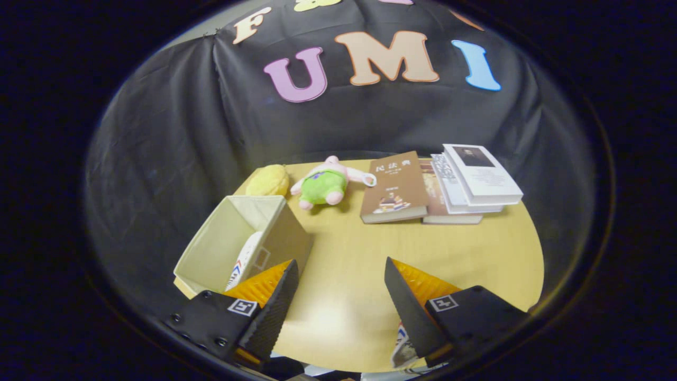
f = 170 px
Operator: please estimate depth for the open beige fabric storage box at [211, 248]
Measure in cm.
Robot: 32.4
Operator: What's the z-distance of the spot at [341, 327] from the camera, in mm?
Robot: 255
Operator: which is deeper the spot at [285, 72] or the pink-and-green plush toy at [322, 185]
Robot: spot at [285, 72]
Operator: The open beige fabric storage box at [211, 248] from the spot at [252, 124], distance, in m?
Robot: 0.829
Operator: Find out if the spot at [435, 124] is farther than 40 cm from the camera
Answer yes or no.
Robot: yes
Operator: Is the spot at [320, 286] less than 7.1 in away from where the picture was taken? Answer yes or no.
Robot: no
